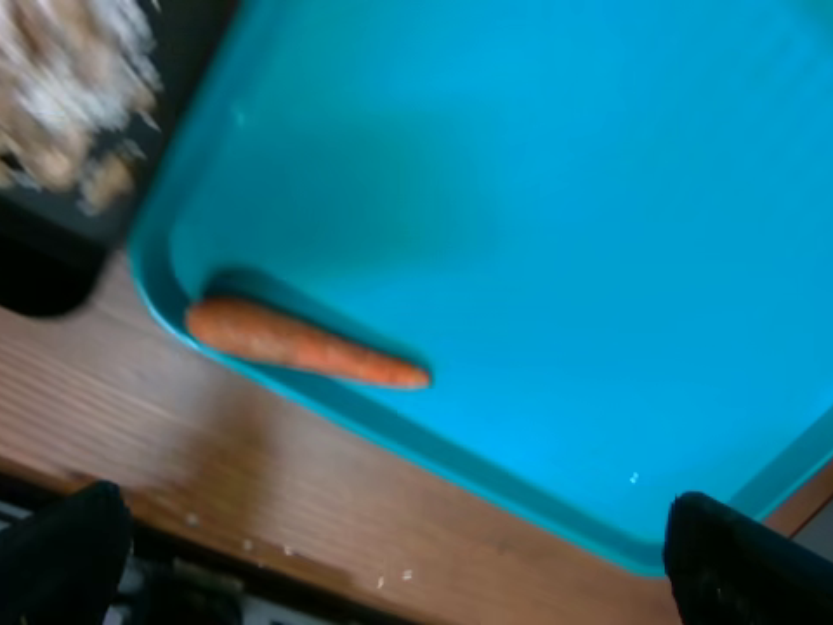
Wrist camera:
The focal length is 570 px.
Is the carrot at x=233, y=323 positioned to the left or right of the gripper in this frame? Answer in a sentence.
The carrot at x=233, y=323 is positioned to the gripper's left.
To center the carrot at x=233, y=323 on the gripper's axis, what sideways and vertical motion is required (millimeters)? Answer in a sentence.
In gripper coordinates, pointing the fingers straight at the carrot at x=233, y=323 calls for a shift of 76 millimeters to the left and 47 millimeters down.
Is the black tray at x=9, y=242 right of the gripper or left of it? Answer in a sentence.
Relative to the end effector, the black tray at x=9, y=242 falls on the left.
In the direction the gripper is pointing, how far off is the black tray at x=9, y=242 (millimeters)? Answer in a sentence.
The forward offset of the black tray at x=9, y=242 from the gripper's fingertips along the approach axis is 179 millimeters.
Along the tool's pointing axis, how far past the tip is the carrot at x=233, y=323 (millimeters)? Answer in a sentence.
The forward distance from the fingertips along the tool axis to the carrot at x=233, y=323 is 162 millimeters.
